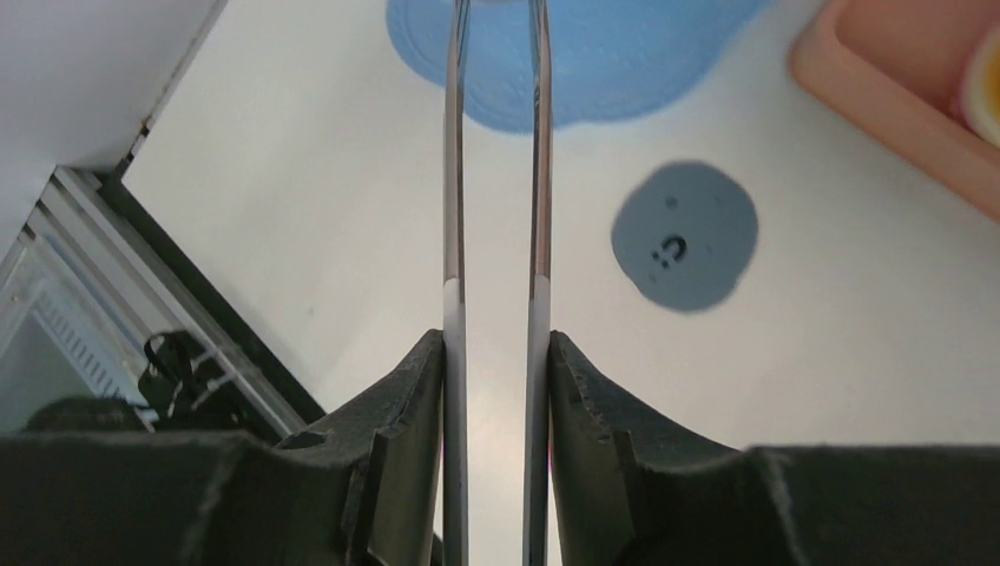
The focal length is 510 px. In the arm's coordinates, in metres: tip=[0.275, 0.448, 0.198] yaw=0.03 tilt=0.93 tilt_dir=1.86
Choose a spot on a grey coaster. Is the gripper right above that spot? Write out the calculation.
Grey coaster: at (685, 223)
Spot straight below the gripper: (592, 309)
Offset right in the image ≈ 0.057 m
Offset up in the image ≈ 0.053 m
Image right, in the arm's axes = (cos(yaw), sin(yaw)) = (cos(0.03), sin(0.03)) = (1.000, 0.030)
Image up, in the arm's axes = (-sin(yaw), cos(yaw)) = (-0.030, 1.000)
Move = offset right × image right + offset up × image up = 0.057 × (1.000, 0.030) + 0.053 × (-0.030, 1.000) = (0.055, 0.055) m
Target = tip + move = (0.275, 0.448) + (0.055, 0.055) = (0.330, 0.503) m
Distance to move = √(0.055² + 0.055²) = 0.078 m
Lined up (within 0.02 m)? 0.078 ≥ 0.02, so no
